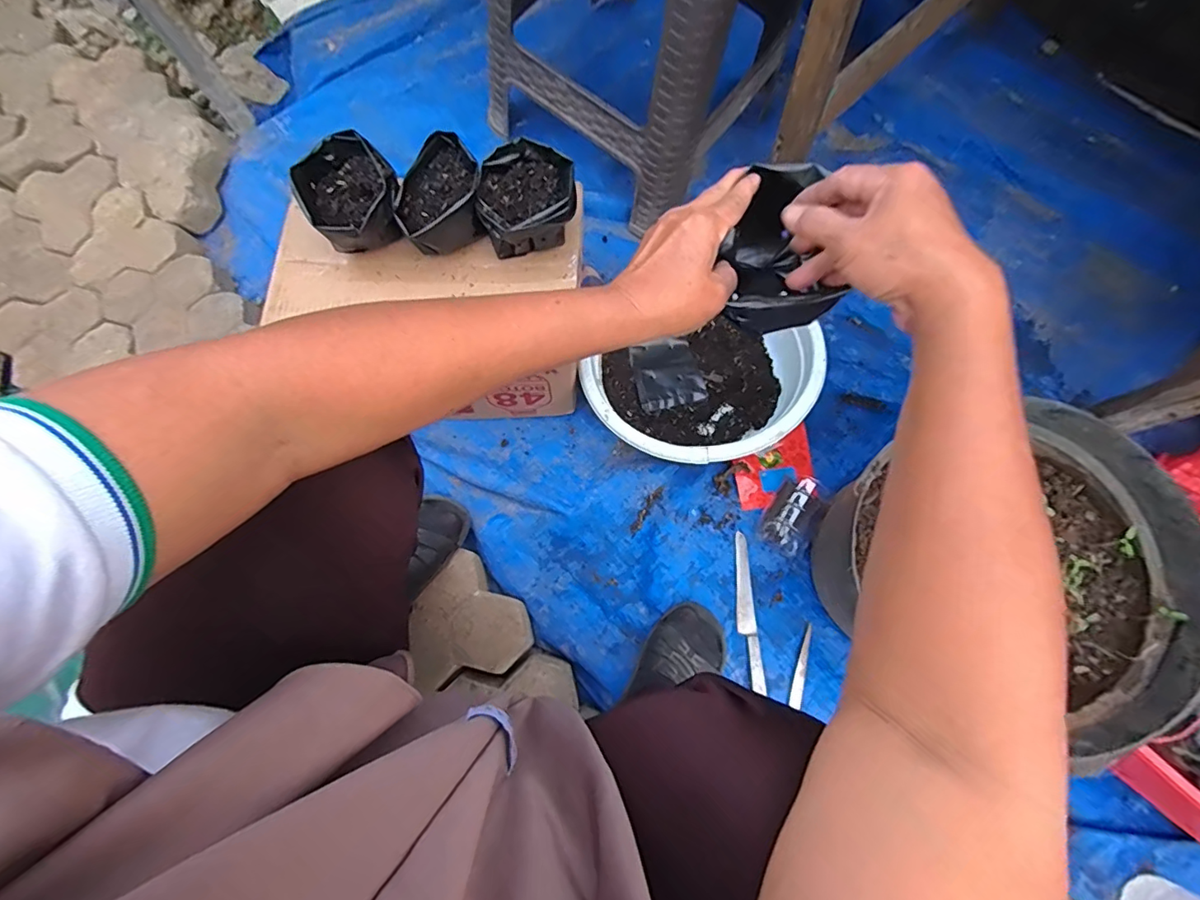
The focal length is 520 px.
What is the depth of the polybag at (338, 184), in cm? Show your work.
Opposite edges: (313, 148), (394, 242)
Real span ≈ 14.1 cm
Apparent span = √((394 - 313)² + (242 - 148)²) = 124 px
Depth = focal length · real span / apparent span = 520 · 14.1 / 124 = 59.1 cm
